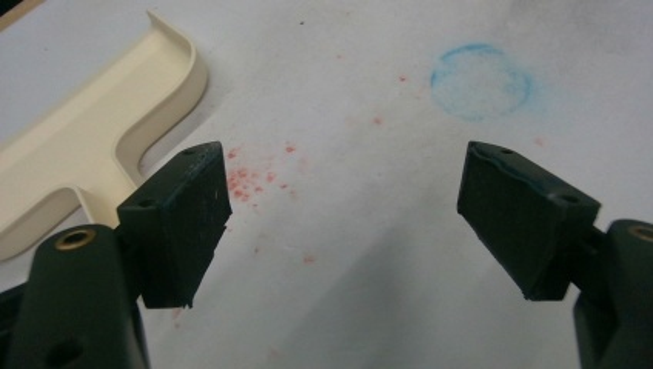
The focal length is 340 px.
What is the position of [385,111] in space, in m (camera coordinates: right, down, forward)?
(0.029, -0.037, 0.167)

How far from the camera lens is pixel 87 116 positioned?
219mm

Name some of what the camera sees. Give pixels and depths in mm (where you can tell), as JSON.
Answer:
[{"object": "ring", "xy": [482, 82]}, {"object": "dustpan", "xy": [85, 139], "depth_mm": 209}]

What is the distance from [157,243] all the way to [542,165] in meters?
0.14

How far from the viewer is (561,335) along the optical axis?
109 mm

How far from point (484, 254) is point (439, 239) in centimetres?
1.7

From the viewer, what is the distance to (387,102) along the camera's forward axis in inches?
6.67

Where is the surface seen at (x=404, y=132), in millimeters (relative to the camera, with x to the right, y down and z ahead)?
(37, -25, 159)

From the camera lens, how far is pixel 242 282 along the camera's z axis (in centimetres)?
14.3

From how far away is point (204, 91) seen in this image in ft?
0.66

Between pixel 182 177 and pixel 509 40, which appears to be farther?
pixel 509 40

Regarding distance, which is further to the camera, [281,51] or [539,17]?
[281,51]

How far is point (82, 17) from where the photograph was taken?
0.29 metres

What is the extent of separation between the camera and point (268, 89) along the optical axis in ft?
0.63

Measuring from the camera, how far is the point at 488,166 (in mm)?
92

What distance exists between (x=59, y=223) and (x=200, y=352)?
0.12m

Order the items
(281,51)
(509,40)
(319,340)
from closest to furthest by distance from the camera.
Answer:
(319,340), (509,40), (281,51)

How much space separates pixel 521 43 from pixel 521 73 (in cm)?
2.0
